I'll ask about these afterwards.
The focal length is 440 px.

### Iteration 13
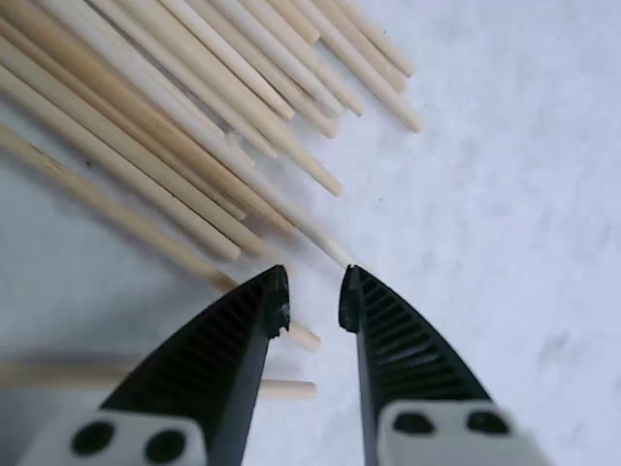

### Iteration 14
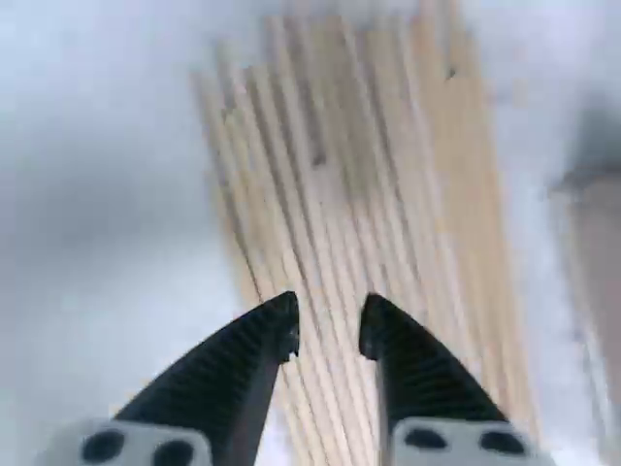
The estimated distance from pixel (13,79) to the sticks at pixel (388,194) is fourteen centimetres.
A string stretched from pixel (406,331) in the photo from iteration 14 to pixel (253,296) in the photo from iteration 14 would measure seven centimetres.
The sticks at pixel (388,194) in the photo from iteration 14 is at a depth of eighteen centimetres.
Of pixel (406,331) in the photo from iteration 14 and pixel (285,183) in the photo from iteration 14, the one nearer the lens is pixel (406,331) in the photo from iteration 14.
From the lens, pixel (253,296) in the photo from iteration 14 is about seventeen centimetres away.
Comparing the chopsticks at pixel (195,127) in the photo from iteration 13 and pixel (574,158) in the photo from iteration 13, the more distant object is pixel (574,158) in the photo from iteration 13.
